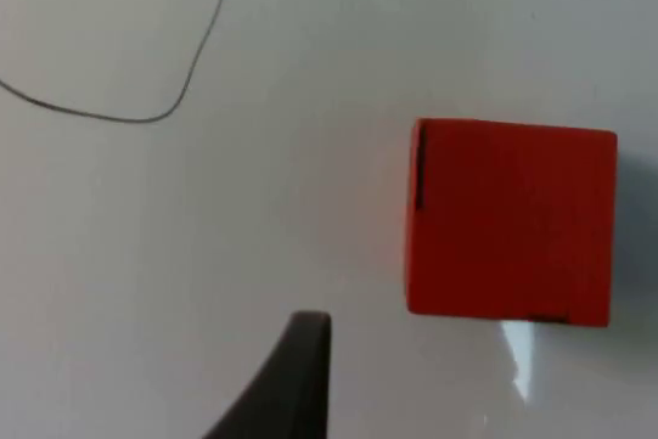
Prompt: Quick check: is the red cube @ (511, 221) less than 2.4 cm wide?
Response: nope

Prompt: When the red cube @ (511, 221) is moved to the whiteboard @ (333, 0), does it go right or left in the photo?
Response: left

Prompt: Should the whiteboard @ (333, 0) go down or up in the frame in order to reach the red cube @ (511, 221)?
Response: down

